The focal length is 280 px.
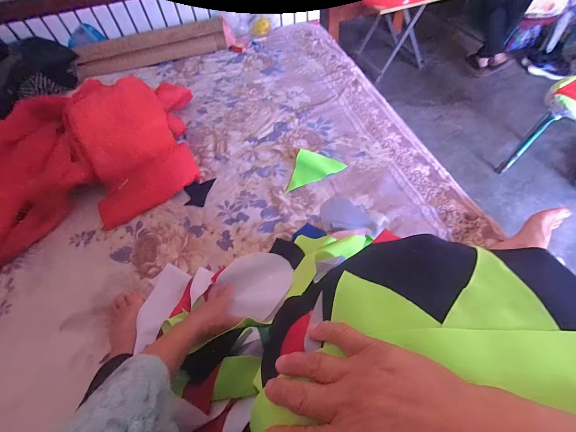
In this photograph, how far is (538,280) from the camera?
0.927 feet

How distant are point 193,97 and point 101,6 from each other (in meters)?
0.541

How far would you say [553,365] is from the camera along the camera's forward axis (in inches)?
7.63

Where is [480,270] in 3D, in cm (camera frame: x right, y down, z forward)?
(17.8, 5.1, 25.5)

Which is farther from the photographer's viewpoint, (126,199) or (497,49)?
(497,49)

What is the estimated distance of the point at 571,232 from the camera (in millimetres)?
1330

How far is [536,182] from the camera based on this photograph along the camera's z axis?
1509mm

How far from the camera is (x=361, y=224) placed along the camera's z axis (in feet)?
2.218

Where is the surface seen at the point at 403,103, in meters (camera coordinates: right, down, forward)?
(0.815, -0.792, 1.943)

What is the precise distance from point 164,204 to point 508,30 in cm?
242.4

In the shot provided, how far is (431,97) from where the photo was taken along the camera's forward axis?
198.5 cm

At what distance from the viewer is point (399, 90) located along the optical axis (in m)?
2.029

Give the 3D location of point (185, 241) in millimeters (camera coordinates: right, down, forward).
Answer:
(-246, 62, 662)

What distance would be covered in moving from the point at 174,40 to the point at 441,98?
1.783m

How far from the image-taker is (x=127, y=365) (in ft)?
1.008

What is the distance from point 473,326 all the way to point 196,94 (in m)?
1.129

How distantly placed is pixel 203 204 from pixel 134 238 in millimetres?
180

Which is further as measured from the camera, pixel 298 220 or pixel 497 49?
pixel 497 49

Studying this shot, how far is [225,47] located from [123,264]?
3.441 ft

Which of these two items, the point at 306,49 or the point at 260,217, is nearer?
the point at 260,217

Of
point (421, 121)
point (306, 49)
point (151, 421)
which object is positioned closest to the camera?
point (151, 421)

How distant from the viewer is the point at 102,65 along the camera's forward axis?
3.690 feet

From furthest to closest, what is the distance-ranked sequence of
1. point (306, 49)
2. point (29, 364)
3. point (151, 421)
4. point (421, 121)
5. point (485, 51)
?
point (485, 51)
point (421, 121)
point (306, 49)
point (29, 364)
point (151, 421)
